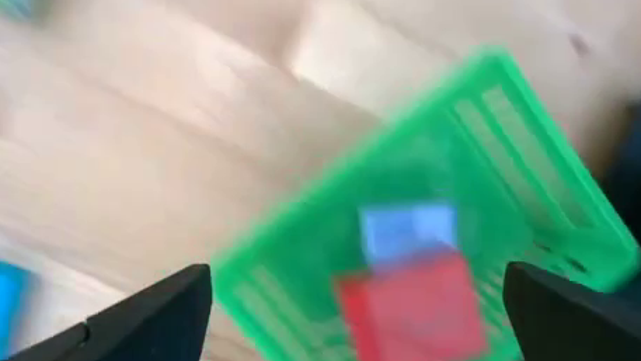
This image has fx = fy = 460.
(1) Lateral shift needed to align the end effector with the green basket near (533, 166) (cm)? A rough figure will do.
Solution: right 9
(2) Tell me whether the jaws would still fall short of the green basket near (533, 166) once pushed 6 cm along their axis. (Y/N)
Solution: Y.
